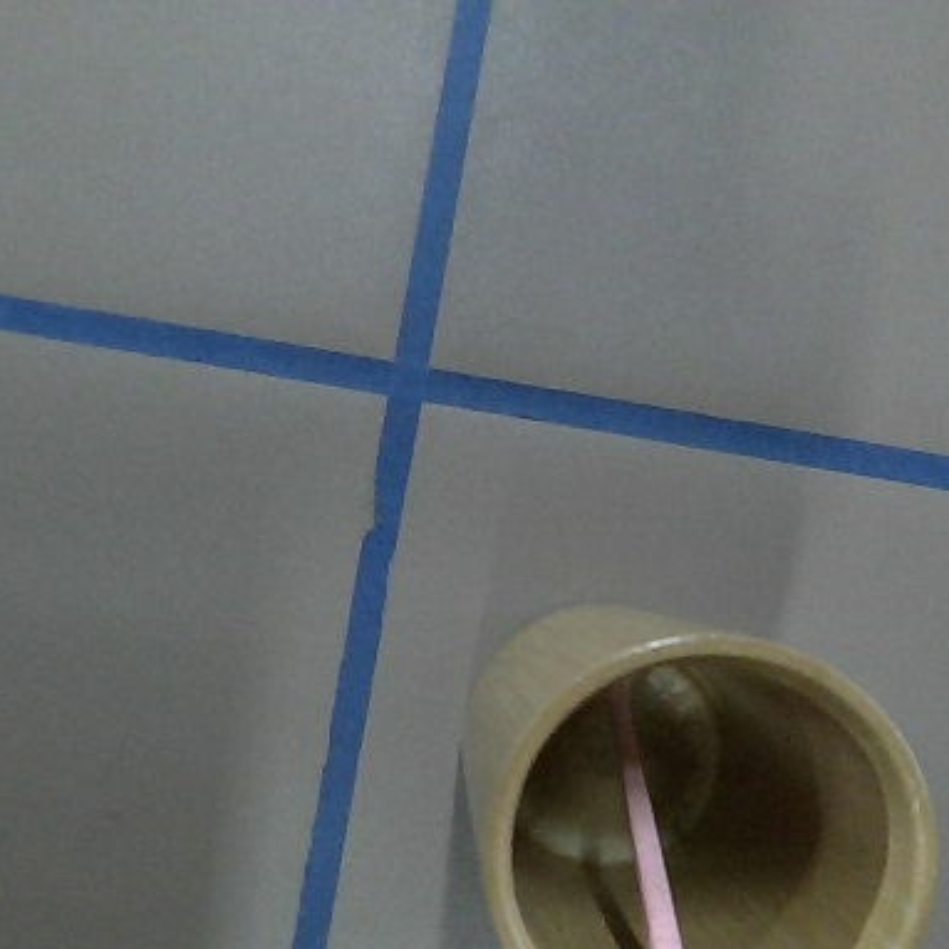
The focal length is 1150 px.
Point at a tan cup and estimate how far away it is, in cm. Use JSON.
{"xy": [786, 781], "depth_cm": 27.7}
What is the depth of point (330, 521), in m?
0.333
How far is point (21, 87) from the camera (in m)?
0.327
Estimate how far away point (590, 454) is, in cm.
33.5
